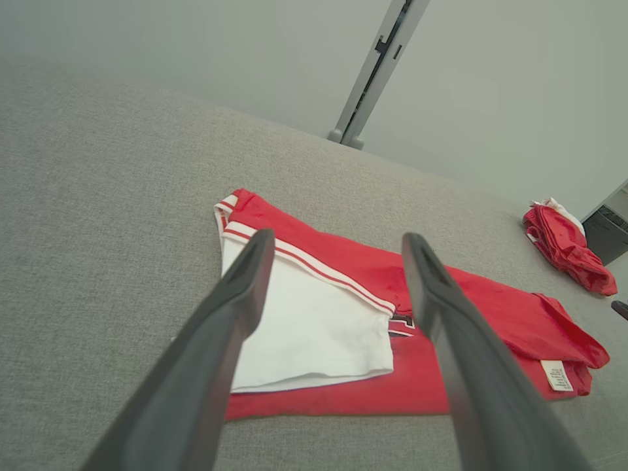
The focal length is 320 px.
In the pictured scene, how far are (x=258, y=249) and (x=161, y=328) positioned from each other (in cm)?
17.0

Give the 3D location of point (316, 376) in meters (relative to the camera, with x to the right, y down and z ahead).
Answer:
(0.002, 0.101, 0.231)

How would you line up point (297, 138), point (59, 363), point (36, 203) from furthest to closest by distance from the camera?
point (297, 138) > point (36, 203) > point (59, 363)

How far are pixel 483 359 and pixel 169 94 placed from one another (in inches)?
20.07

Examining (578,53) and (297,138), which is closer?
(297,138)

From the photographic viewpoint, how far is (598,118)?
35.61 inches

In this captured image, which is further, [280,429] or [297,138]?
[297,138]

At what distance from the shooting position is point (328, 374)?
9.13 inches

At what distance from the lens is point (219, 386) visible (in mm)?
66

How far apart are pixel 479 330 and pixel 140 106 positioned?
0.450m

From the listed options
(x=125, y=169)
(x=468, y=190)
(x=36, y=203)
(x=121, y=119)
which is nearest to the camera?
(x=36, y=203)

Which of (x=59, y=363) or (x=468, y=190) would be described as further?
(x=468, y=190)

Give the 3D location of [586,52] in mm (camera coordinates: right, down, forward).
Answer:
(726, -490, 776)

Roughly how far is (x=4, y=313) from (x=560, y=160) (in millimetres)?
1331

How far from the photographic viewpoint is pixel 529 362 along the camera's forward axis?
31.8 centimetres

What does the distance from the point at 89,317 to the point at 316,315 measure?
158 mm

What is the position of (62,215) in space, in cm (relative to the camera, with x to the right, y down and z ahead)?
(-19.8, -1.6, 25.4)

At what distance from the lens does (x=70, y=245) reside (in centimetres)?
24.1

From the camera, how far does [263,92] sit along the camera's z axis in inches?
32.04

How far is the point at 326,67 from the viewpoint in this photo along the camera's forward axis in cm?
78.3

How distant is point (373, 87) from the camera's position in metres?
0.833

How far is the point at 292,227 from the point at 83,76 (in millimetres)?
355

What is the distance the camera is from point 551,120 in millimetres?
910
